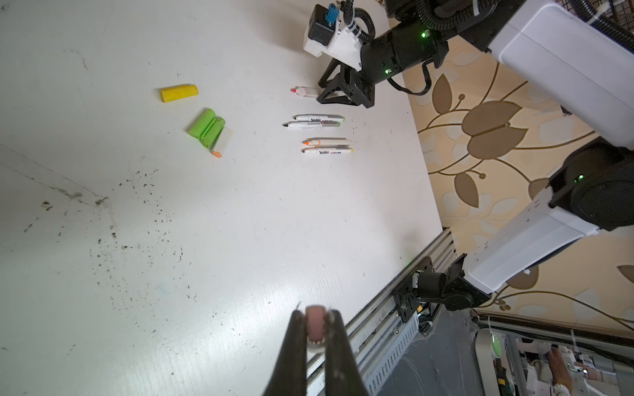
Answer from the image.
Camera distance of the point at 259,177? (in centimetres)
31.8
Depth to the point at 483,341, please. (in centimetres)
69.8
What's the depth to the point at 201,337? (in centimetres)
24.0
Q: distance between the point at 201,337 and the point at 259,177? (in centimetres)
19.1
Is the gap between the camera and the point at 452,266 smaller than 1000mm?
Yep
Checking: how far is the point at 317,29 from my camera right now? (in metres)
0.300
